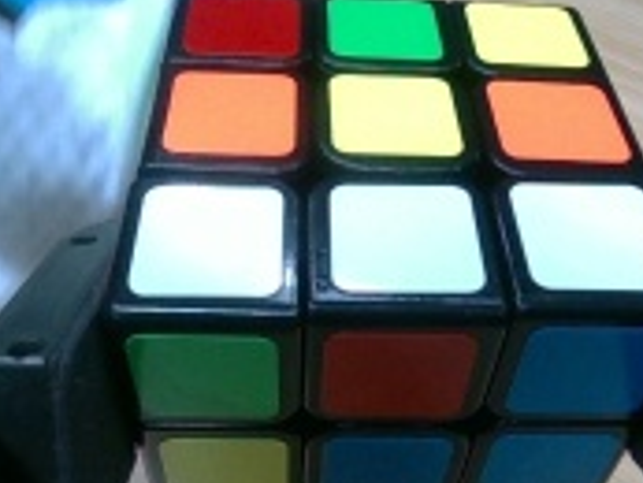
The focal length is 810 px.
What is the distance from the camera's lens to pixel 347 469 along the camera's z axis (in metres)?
0.09

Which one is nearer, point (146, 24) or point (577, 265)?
point (577, 265)

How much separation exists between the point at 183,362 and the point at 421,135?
3.3 centimetres

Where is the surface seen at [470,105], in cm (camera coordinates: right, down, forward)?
(1.5, -1.4, 8.5)

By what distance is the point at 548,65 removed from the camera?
8.9 cm

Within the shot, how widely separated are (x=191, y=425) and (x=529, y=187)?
0.139ft

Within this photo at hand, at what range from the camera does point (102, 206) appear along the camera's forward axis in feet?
0.37

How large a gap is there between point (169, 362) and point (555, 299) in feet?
0.12

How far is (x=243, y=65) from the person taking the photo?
8.7cm

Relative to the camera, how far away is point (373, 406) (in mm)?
83

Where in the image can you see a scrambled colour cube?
[384,258]

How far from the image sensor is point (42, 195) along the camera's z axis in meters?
0.11

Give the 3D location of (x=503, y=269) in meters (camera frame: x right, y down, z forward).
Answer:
(0.017, 0.003, 0.076)

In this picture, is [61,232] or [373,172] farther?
[61,232]

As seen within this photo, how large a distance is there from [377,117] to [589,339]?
1.19 inches

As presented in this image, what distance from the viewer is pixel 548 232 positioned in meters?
0.08

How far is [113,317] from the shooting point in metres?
0.07

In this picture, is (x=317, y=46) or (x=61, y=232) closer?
(x=317, y=46)
